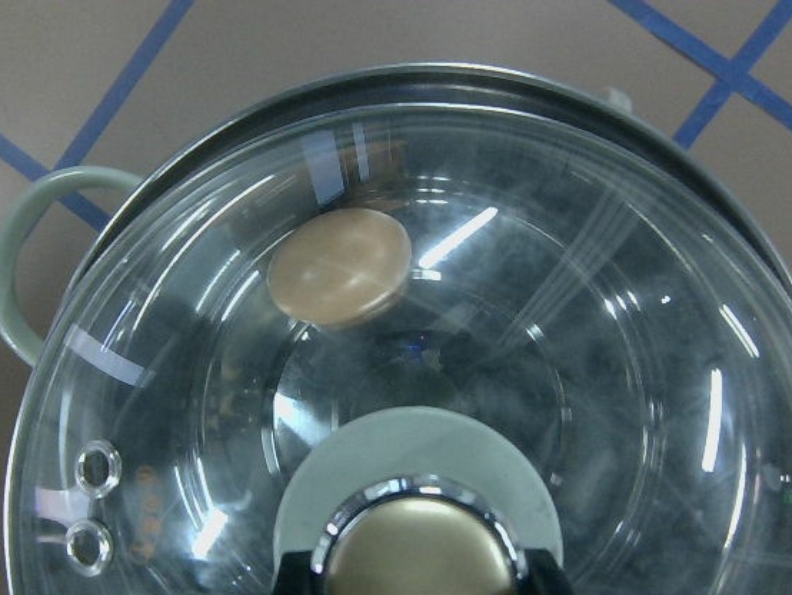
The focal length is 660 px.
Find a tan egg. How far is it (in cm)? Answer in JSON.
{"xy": [340, 268], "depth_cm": 23.5}
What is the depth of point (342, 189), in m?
0.21
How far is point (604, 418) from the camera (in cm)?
24.9
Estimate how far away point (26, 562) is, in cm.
18.8
